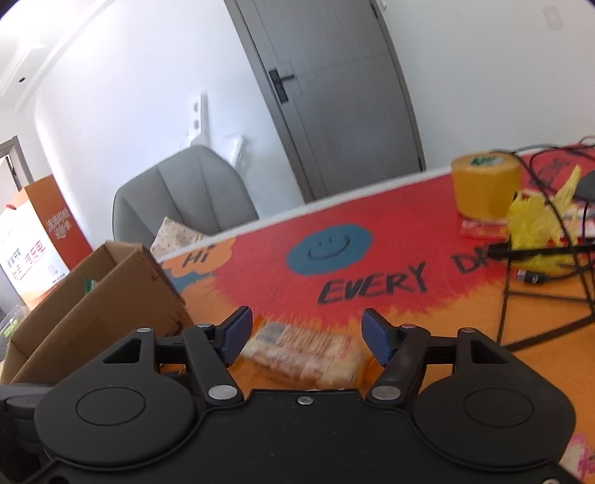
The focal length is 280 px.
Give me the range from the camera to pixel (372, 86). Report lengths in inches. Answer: Roughly 57.9 inches.
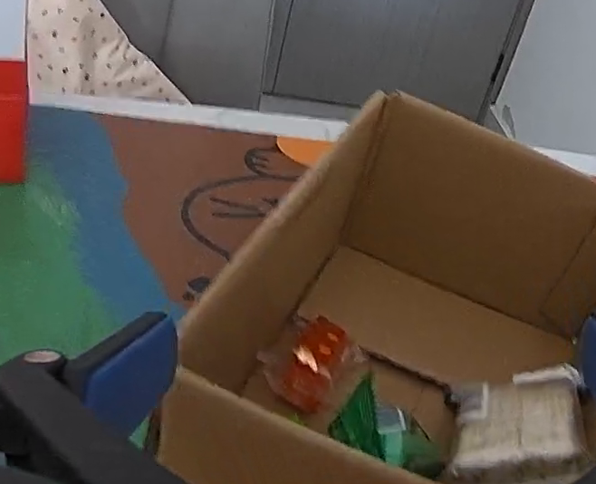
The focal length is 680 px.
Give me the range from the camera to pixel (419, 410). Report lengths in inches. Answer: Roughly 11.7 inches.
